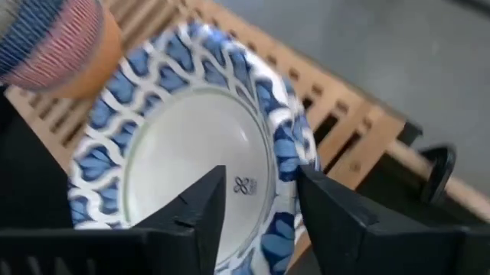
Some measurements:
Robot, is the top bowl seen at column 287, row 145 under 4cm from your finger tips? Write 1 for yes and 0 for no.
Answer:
1
